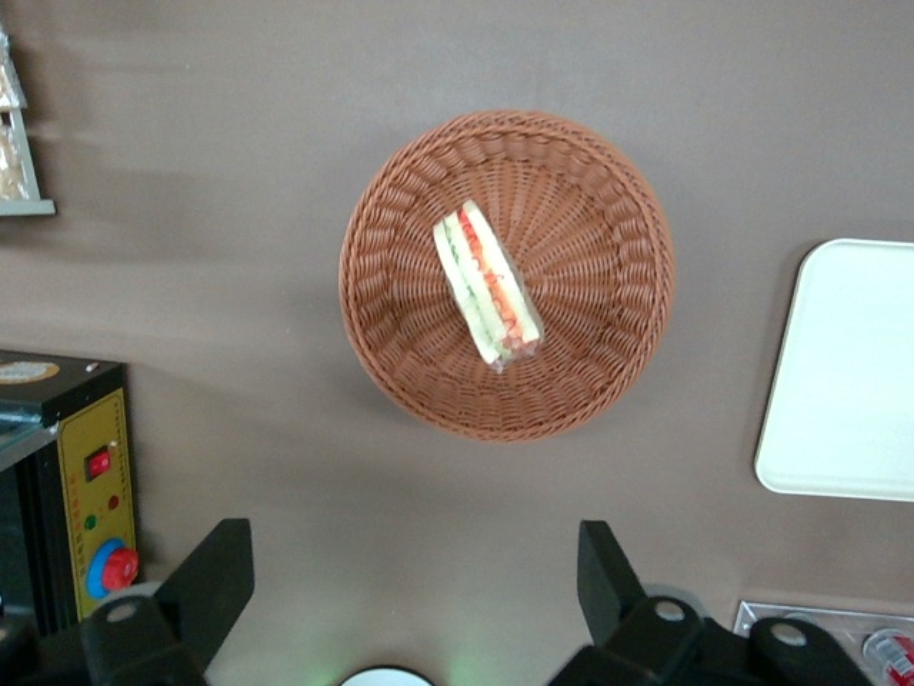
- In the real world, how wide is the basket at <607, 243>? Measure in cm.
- 29.0 centimetres
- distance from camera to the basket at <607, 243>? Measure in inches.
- 20.3 inches
